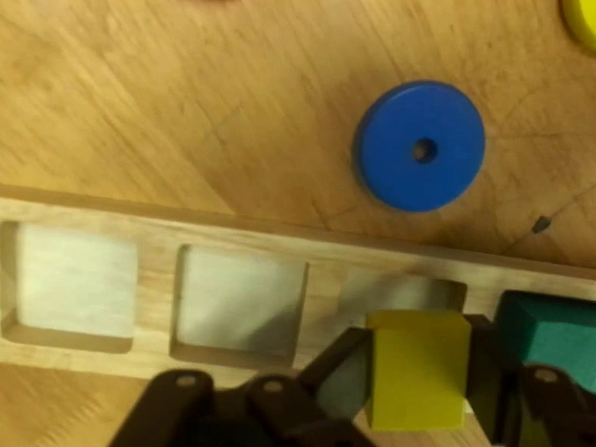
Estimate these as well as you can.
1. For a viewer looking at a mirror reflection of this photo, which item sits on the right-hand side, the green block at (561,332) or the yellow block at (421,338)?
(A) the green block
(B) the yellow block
B
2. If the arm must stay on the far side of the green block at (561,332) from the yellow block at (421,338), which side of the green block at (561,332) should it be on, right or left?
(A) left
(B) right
B
